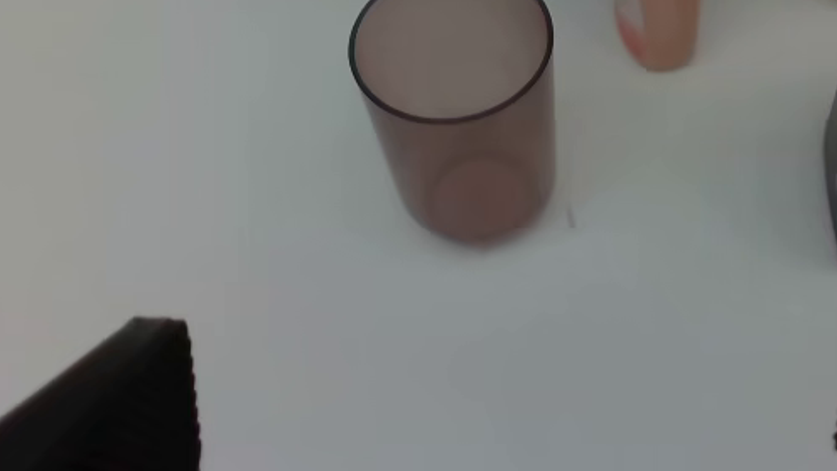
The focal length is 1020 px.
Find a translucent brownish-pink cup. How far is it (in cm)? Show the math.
Pixel: (453, 43)
Edge pixels: (367, 105), (553, 102)
Size in the image = √((553 - 367)² + (105 - 102)²) = 186 px
Actual size ≈ 6.4 cm
Depth = focal length × actual size / size in the image = 1020 × 6.4 / 186 = 35.1 cm
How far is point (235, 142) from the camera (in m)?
0.441
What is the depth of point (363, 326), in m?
0.387
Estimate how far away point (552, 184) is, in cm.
40.7
